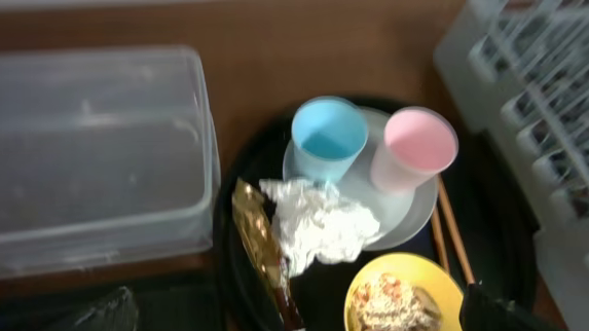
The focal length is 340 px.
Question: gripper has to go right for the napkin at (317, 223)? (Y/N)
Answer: Y.

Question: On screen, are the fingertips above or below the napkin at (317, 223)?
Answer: Below.

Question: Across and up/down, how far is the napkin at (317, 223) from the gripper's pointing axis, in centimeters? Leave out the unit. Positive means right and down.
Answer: [1.5, 11.0]

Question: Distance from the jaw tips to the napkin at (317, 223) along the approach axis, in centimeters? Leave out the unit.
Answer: 21.5

